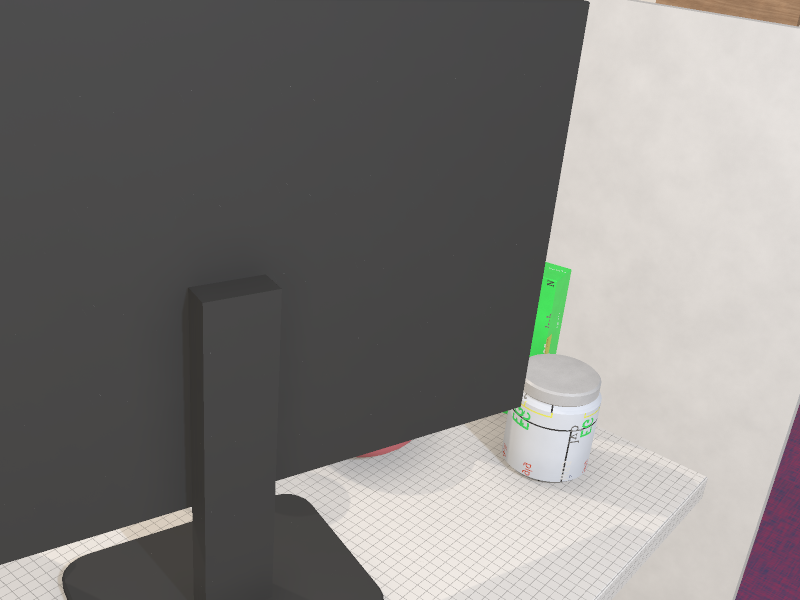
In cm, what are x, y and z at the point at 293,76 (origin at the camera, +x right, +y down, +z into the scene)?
(-6.7, -14.1, 55.7)

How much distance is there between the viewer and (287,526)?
0.78 m

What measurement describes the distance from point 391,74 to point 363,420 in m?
0.28

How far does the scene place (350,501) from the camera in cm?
83.3

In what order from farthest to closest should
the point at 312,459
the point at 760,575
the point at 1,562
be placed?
the point at 760,575 > the point at 312,459 > the point at 1,562

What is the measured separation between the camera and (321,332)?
654mm

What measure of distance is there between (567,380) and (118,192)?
0.49 m

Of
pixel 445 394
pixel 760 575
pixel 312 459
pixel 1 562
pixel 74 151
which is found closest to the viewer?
pixel 74 151

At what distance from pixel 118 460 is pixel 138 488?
3.1cm

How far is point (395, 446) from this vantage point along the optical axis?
866 mm

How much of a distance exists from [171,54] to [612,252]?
33.32 inches

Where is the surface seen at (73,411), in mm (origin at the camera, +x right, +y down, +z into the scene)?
(-209, 72, 569)

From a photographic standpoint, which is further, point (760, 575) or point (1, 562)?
point (760, 575)

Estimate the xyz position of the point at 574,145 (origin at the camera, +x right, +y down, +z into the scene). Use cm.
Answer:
(24.2, -21.4, 122.7)

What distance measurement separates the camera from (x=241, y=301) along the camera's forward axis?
1.879ft

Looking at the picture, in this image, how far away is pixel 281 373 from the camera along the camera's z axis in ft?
2.13

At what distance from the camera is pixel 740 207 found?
110.3 cm

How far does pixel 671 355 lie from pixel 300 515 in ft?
2.11

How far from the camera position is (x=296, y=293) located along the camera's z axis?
627 millimetres

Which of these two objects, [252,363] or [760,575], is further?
[760,575]

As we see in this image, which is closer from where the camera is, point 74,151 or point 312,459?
point 74,151

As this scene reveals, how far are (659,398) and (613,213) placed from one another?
0.27 m

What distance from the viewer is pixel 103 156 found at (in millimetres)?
512
